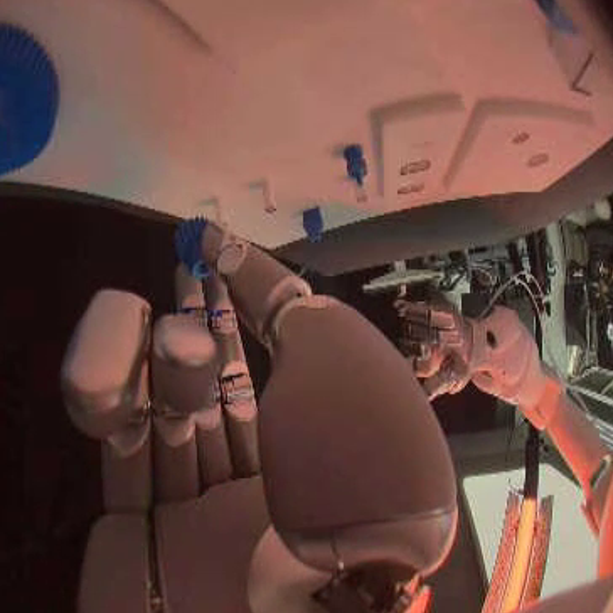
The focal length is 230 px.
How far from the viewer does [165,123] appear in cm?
8.3

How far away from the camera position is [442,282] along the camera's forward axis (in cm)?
138.3

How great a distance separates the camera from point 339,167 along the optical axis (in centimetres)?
16.4

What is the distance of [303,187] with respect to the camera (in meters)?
0.185

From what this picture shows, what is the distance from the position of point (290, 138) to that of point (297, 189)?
0.062 meters

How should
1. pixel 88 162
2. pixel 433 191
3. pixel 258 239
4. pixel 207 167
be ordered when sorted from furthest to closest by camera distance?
pixel 258 239 → pixel 433 191 → pixel 207 167 → pixel 88 162

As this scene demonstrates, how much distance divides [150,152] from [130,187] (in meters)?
0.035

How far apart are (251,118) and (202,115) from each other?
0.97 inches

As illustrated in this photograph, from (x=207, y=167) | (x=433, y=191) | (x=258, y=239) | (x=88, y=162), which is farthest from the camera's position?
(x=258, y=239)

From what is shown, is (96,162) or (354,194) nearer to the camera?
(96,162)

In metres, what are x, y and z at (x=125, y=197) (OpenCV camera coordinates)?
(-0.121, -0.065, 0.118)

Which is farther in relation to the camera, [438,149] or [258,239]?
[258,239]

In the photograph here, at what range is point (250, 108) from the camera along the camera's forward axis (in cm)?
9.4

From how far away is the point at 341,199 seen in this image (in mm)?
218

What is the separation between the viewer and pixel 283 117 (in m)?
0.106

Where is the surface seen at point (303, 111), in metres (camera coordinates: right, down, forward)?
(0.001, -0.082, 0.105)

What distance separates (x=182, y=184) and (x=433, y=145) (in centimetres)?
17.1

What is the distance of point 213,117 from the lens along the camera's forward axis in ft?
0.299

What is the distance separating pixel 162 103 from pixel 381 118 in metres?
0.112

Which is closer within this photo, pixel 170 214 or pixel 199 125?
pixel 199 125

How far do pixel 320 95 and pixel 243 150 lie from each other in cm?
5.3

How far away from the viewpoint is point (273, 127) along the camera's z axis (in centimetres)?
11.1

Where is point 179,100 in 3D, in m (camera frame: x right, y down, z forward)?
(-0.051, -0.075, 0.074)
